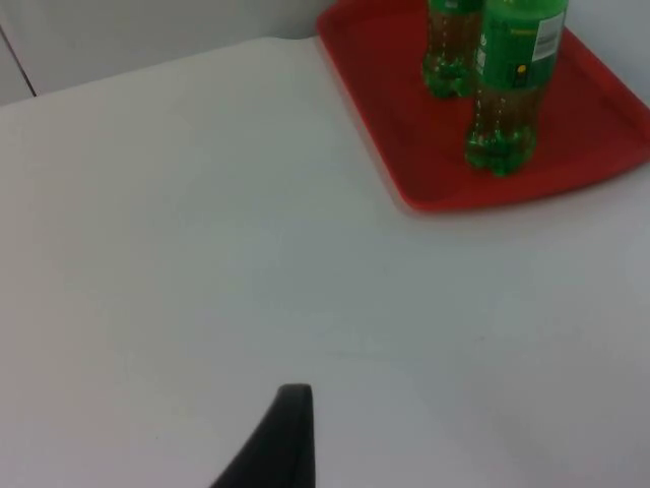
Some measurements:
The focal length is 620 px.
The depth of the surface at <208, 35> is 721 millimeters.
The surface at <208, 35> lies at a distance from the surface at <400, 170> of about 306 millimeters.
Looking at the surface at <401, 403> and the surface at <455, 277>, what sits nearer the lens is the surface at <401, 403>.
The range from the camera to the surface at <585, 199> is 546 millimeters.
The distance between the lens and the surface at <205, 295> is 505 millimeters.
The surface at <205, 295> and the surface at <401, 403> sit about 181 millimeters from each other.
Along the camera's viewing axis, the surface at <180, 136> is 640 millimeters out.
